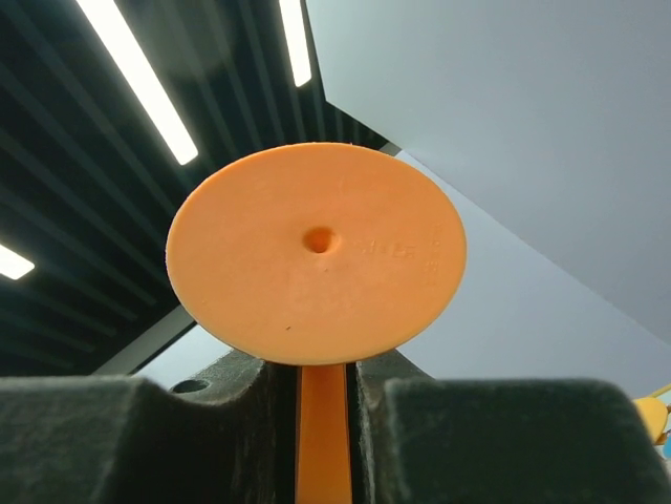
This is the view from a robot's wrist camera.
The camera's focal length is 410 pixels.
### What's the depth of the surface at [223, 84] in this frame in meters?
1.94 m

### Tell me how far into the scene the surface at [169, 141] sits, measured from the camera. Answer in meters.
1.87 m

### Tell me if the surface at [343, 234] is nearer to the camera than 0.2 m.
Yes

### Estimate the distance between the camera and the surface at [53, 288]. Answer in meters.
2.16 m

